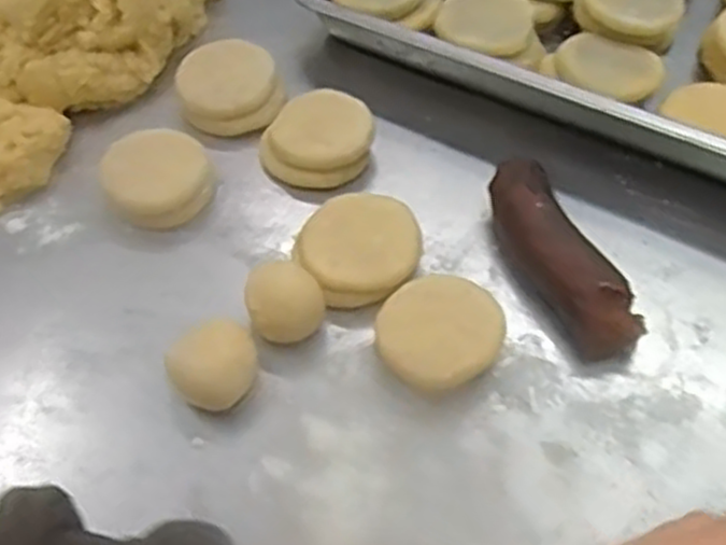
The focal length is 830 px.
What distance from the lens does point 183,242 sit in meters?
0.481

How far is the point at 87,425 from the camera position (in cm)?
41.2

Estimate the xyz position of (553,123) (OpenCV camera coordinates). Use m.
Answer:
(0.121, -0.095, 0.527)

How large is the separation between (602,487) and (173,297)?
243 mm

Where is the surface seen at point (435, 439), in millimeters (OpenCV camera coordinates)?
(35, 81, 404)

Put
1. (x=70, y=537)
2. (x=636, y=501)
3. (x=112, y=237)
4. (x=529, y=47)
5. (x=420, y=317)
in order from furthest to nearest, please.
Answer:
(x=529, y=47), (x=112, y=237), (x=420, y=317), (x=636, y=501), (x=70, y=537)

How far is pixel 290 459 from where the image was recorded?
40.1 centimetres

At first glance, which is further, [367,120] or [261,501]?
[367,120]

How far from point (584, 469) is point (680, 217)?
0.176 meters

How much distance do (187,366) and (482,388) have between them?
14.6 cm

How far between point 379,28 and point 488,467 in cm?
29.9

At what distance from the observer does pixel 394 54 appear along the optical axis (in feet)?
1.817

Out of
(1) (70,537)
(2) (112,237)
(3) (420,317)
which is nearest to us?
(1) (70,537)

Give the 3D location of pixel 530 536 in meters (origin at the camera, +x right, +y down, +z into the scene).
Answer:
(0.075, 0.118, 0.372)

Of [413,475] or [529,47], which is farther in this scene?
[529,47]

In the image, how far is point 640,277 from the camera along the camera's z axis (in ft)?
1.494

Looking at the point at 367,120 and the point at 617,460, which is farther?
the point at 367,120

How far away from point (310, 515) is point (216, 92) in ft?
0.892

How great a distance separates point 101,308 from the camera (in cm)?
45.7

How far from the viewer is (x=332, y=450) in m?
0.402

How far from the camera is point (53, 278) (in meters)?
0.471

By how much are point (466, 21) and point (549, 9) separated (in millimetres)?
75

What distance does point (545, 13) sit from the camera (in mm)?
574
